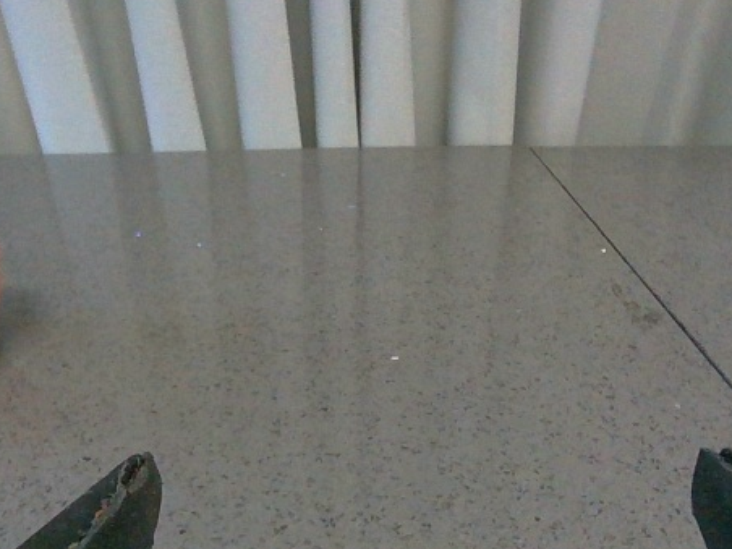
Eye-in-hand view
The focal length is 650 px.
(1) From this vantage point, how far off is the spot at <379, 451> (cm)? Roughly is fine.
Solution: It's about 27 cm away.
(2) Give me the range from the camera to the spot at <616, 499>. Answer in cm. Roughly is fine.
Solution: 25 cm.
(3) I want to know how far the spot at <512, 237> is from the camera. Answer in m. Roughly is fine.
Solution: Close to 0.49 m.
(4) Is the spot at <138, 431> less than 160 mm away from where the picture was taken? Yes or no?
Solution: No
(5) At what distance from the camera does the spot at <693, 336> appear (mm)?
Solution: About 364 mm.
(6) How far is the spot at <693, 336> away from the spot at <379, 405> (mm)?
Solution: Just about 191 mm.
